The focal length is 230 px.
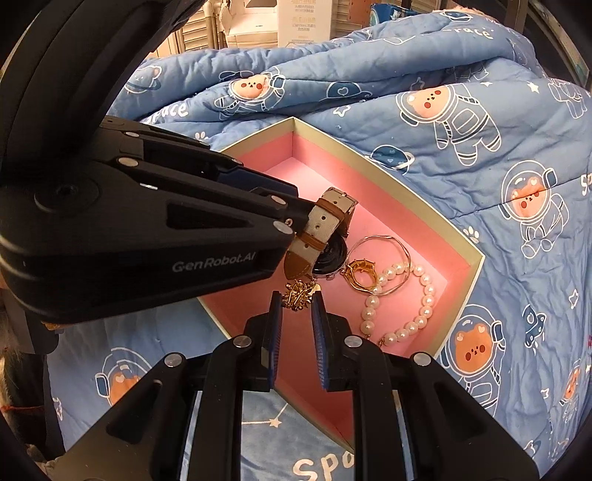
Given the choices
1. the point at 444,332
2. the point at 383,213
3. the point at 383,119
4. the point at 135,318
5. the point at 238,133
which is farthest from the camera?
the point at 238,133

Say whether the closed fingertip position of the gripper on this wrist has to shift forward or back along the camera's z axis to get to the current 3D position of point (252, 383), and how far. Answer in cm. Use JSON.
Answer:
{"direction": "back", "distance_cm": 6.3}

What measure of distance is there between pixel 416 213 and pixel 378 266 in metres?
0.05

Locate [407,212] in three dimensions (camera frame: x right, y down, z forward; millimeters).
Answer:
(86, -20, 160)

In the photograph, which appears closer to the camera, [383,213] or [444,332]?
[444,332]

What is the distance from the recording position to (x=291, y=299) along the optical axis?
127 millimetres

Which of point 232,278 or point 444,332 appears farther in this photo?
point 444,332

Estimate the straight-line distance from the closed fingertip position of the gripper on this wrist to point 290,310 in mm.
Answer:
26

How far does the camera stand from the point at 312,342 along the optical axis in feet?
0.46

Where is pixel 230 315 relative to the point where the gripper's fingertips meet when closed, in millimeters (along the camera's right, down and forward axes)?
(-46, 17, 17)

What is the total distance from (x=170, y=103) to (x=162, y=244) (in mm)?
301

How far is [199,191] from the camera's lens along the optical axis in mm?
64

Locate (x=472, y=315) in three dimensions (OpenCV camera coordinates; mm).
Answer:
(152, 66, 143)

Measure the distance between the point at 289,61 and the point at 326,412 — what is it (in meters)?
0.34

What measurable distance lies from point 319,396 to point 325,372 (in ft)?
0.24

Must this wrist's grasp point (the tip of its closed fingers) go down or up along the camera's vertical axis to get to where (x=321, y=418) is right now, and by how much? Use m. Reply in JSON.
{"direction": "down", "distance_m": 0.072}

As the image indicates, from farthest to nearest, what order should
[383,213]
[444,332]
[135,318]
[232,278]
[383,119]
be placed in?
[383,119], [383,213], [135,318], [444,332], [232,278]

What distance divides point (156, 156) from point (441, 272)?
21.3 cm

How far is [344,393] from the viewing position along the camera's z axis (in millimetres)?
121

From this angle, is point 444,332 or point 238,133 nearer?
point 444,332

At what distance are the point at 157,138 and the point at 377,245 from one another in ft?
0.55

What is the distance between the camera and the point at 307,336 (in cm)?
14.1

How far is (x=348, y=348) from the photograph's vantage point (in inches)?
2.99

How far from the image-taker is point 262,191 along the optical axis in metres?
0.10

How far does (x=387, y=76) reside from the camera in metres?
0.19

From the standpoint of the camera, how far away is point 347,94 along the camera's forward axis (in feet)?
0.72

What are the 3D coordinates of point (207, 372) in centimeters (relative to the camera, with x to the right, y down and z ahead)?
(-2.8, 4.3, 6.1)
